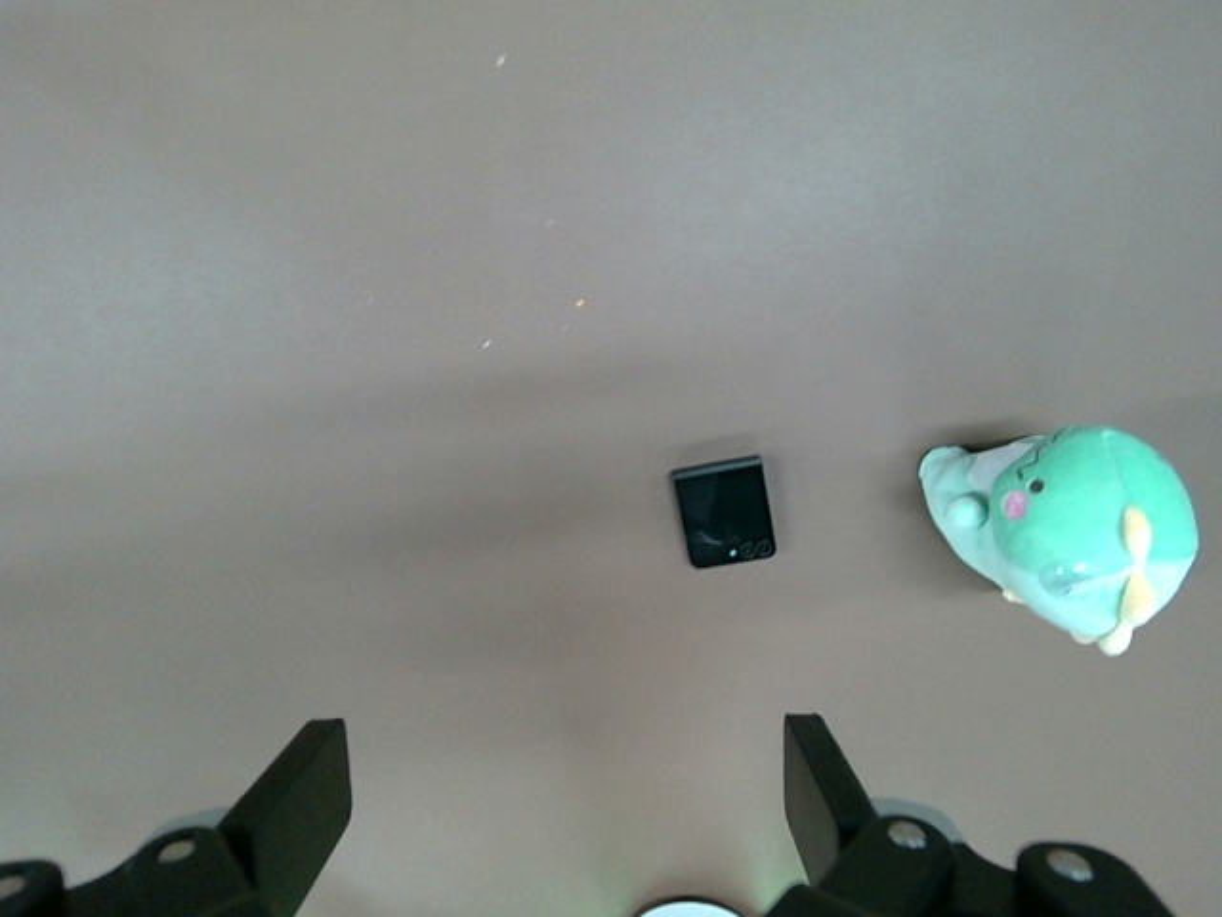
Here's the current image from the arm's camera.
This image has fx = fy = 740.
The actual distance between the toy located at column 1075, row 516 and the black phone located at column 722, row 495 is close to 24.8 cm.
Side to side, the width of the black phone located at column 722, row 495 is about 7.0 cm.
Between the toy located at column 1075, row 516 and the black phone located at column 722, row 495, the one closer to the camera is the toy.
